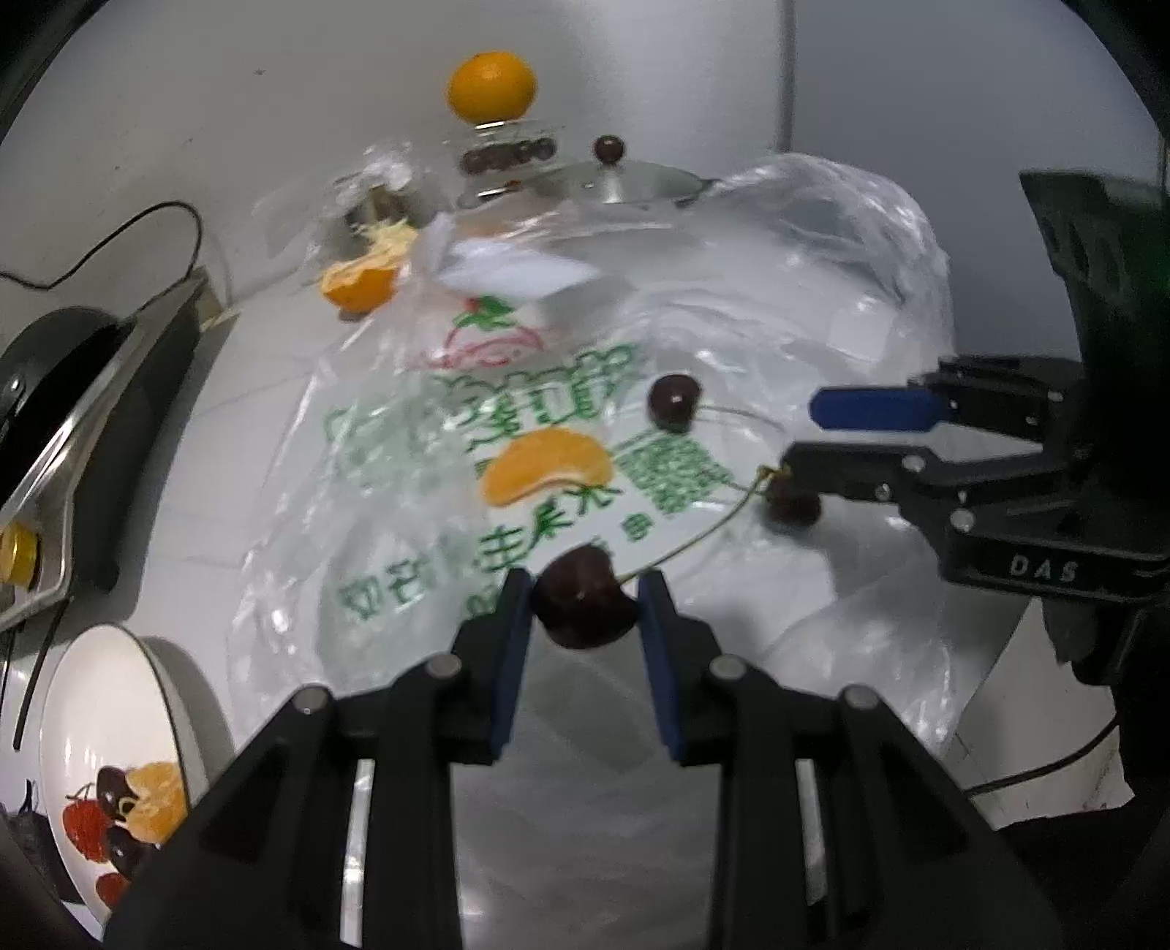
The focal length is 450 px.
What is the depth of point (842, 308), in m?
0.180
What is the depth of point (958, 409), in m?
0.126
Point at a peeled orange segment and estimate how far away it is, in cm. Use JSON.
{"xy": [545, 468], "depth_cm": 19.7}
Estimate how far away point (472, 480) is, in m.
0.205
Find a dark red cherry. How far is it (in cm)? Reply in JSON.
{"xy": [586, 611], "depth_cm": 10.7}
